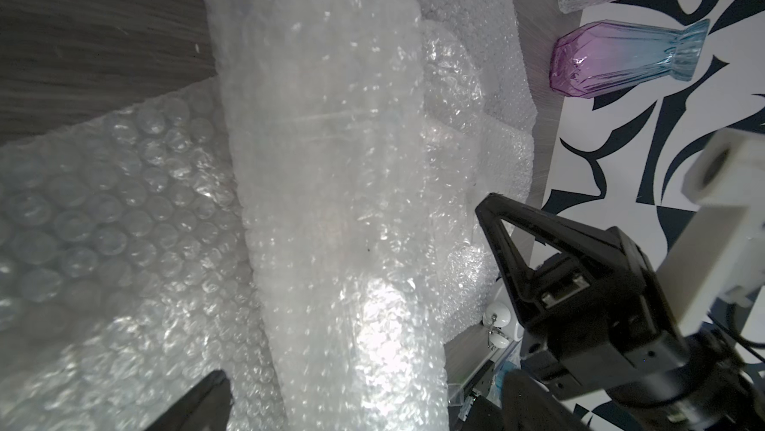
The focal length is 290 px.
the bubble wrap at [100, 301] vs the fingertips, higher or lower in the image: Higher
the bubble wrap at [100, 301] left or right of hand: Left
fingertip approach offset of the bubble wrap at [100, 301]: 1 inch
